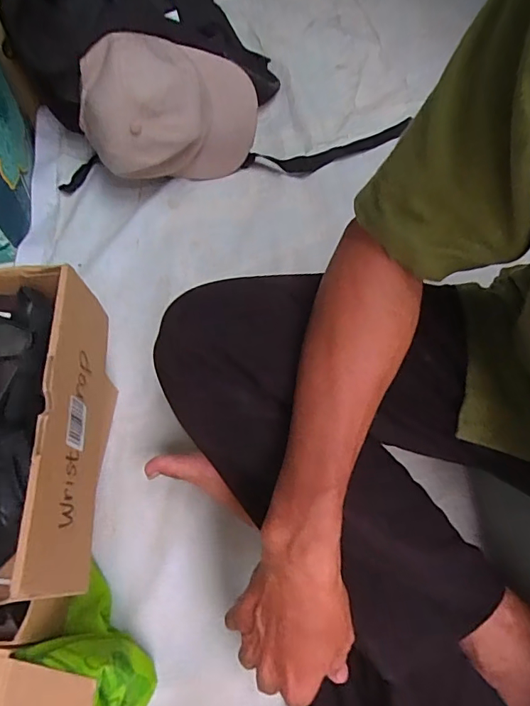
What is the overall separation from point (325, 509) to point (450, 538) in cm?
17.0

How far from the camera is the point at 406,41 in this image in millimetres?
925

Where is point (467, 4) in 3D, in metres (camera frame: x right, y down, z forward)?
(0.432, -0.747, 0.997)

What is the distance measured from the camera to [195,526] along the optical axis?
0.49 m

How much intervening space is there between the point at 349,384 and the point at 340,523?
0.302ft

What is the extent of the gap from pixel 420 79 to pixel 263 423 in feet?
2.60

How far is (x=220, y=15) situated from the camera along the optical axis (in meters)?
0.72

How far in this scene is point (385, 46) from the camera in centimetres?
90.6

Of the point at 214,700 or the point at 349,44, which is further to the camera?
the point at 349,44

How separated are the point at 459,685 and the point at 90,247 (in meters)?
0.64

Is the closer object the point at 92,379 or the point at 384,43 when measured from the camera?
the point at 92,379

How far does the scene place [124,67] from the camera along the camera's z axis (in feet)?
1.85

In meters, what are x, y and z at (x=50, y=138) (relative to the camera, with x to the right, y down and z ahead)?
(-0.358, -0.359, 0.770)

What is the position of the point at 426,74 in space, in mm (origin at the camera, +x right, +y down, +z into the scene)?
(302, -522, 875)

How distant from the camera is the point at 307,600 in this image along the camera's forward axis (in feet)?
1.01

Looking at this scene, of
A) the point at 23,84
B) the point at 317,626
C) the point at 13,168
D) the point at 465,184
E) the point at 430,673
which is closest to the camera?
the point at 465,184

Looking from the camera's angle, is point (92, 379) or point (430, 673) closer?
point (430, 673)

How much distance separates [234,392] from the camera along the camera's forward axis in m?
0.37

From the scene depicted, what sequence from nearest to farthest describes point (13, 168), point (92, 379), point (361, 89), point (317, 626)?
point (317, 626) < point (92, 379) < point (13, 168) < point (361, 89)

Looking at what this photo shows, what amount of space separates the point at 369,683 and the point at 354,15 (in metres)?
1.15

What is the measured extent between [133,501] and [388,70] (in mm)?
875

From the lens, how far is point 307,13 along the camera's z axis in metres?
0.94

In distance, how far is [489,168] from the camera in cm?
27.5
